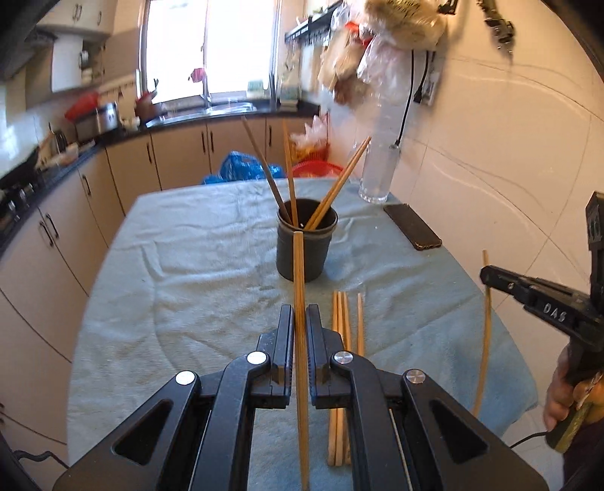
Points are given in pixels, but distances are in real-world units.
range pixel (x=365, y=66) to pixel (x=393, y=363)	31.3 in
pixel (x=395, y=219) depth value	19.7 in
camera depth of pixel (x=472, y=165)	17.4 in
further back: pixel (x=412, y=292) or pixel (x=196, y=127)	Pixel (x=196, y=127)
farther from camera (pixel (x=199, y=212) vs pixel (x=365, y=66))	Pixel (x=365, y=66)
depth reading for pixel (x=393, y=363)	10.0 in
